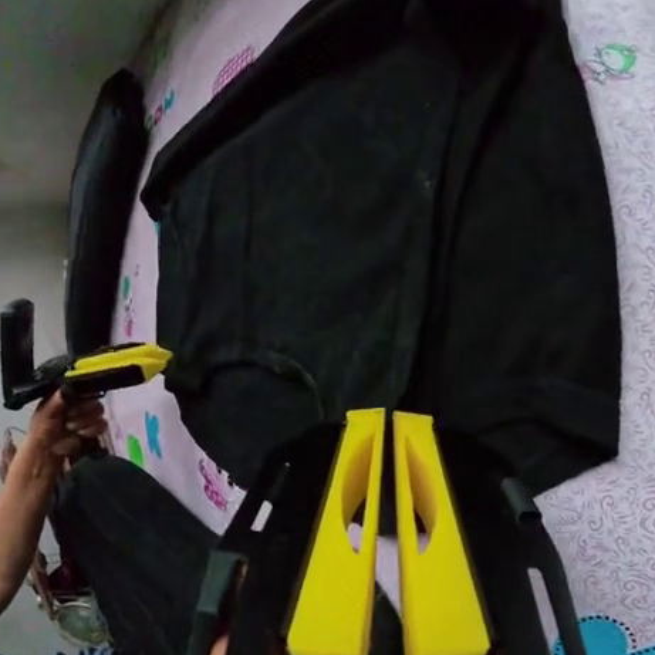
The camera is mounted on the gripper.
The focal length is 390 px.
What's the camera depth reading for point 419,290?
Point 419,290 sits about 16.7 cm away.

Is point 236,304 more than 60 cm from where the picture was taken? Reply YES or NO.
NO.

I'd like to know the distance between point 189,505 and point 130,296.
33.9 cm

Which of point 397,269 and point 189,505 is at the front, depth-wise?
point 397,269

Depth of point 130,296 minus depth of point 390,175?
41.1 cm behind.

